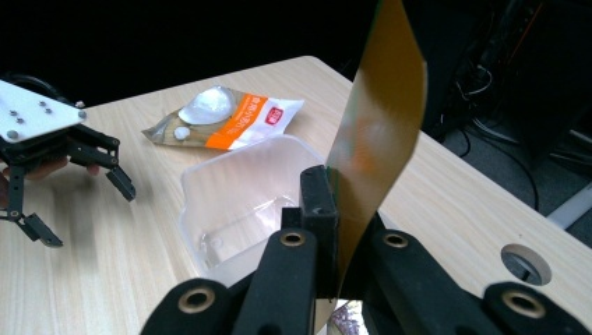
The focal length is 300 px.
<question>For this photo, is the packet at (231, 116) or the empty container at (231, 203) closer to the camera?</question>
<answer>the empty container</answer>
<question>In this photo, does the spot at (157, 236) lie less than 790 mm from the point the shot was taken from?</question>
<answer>yes</answer>
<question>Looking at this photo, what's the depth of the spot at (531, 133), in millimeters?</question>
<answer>1382 mm</answer>
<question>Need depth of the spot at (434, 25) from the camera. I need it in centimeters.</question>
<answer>121.7 cm</answer>
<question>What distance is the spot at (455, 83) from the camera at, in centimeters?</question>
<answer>135.3 cm</answer>
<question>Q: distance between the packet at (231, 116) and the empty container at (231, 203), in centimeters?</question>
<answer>16.9 cm</answer>
